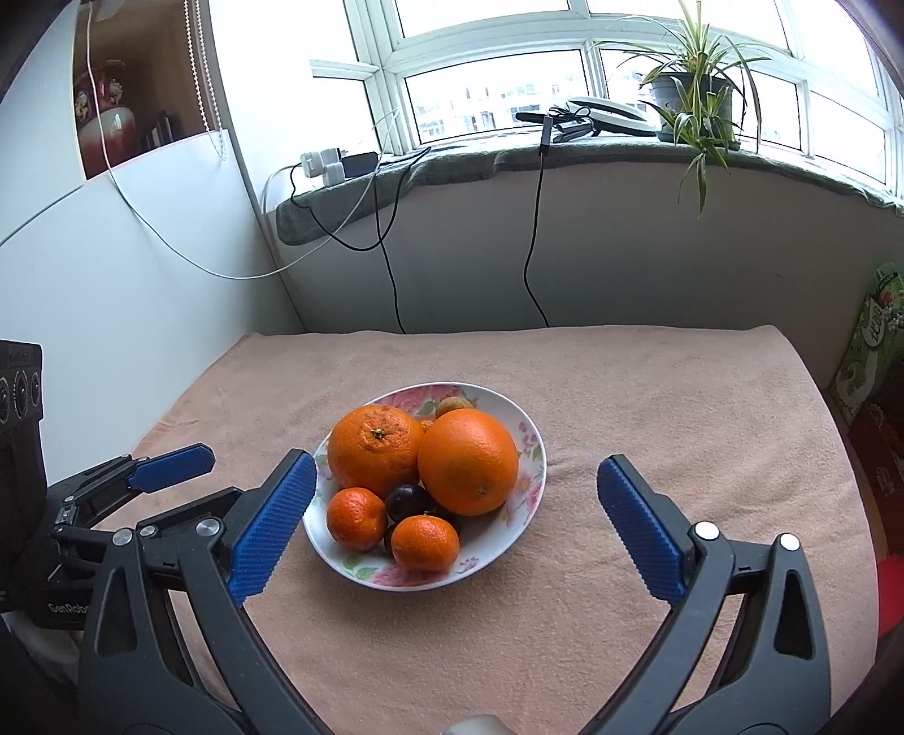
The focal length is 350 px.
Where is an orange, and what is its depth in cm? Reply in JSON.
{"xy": [469, 455], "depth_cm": 19.1}
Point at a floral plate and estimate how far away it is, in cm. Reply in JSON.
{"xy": [491, 534], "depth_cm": 19.0}
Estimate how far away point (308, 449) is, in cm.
31.1
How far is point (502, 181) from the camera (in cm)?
42.3
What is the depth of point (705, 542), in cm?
5.6
